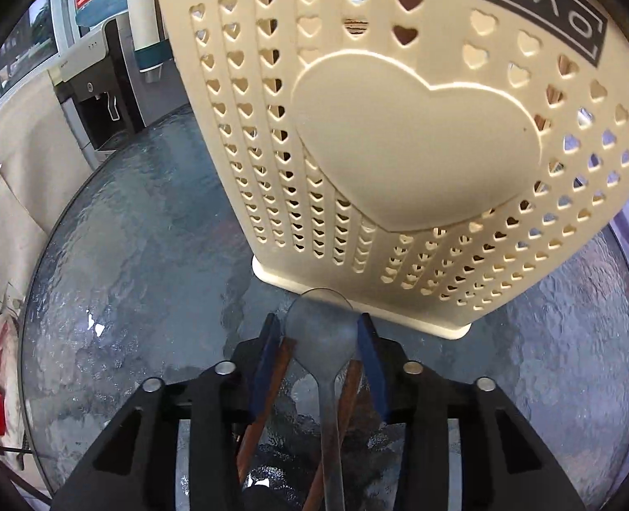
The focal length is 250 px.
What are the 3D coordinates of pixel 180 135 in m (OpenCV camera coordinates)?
(-0.165, -0.146, 0.253)

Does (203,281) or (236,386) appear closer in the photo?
(236,386)

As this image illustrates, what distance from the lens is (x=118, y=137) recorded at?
57.5 centimetres

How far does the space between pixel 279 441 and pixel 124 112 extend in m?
0.754

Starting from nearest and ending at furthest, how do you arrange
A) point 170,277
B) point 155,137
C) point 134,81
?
point 170,277
point 155,137
point 134,81

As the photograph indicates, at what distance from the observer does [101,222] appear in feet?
0.590

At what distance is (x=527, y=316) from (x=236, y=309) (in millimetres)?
195

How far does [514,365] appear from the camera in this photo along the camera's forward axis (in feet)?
0.361

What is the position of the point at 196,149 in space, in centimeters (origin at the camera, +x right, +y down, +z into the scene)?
(-12.4, -11.2, 23.0)

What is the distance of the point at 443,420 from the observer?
0.170 feet

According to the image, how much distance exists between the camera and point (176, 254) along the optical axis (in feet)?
0.521

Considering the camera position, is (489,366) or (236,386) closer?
(236,386)

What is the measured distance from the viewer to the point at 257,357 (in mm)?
84

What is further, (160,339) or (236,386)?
(160,339)

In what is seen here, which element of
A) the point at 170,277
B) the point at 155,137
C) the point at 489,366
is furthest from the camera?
the point at 155,137

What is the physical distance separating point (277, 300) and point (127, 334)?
10.5 cm

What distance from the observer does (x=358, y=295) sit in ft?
0.428

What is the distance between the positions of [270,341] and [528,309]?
174 millimetres

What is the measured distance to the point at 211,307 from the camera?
0.452 feet

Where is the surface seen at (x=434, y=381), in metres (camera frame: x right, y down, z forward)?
(0.039, 0.041, 0.068)

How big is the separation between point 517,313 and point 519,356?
0.102 ft

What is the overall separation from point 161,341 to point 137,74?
2.231 feet

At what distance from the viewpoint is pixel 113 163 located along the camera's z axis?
236 millimetres
